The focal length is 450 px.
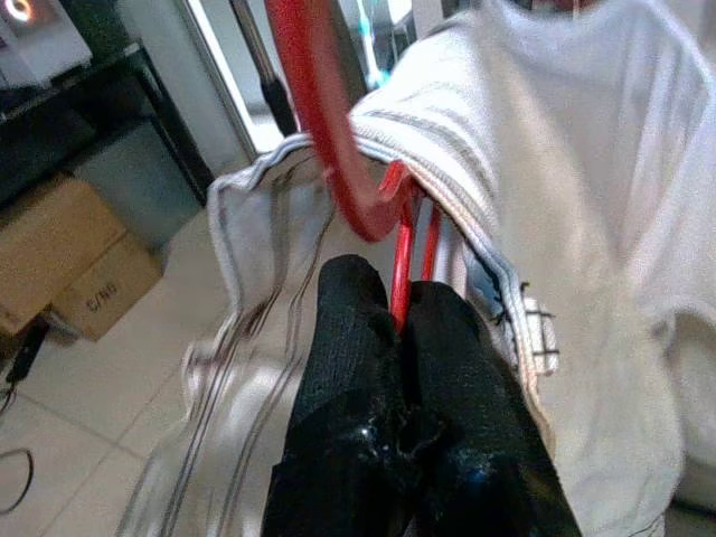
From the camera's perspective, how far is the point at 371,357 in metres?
0.064

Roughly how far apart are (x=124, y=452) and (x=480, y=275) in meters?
1.237

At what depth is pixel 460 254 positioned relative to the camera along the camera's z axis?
11.9 centimetres

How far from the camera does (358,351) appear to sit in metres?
0.065

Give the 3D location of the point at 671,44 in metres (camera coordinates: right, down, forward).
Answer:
(0.237, -0.165, 0.339)

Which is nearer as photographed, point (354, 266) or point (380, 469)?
point (380, 469)

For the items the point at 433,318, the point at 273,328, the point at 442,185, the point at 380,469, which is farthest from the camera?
the point at 273,328

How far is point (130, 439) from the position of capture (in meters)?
1.121

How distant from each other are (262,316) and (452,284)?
0.254 ft

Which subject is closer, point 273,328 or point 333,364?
point 333,364

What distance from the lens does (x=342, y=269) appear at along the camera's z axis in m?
0.086

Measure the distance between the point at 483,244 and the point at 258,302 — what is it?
88 millimetres

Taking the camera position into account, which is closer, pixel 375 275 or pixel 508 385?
pixel 508 385

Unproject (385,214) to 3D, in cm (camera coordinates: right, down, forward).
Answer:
(0.5, -0.9, 8.5)

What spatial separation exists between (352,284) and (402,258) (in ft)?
0.050

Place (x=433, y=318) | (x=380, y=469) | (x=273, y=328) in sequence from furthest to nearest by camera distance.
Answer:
(x=273, y=328), (x=433, y=318), (x=380, y=469)

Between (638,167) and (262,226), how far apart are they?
35.7cm

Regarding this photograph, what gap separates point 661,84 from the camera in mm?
351

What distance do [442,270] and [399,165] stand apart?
3.1cm

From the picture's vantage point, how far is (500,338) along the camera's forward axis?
0.106 meters

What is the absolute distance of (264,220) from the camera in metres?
0.143

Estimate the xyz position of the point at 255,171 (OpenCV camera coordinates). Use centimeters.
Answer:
(-2.9, -2.6, 12.9)

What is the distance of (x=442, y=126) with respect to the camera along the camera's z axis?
0.144 metres
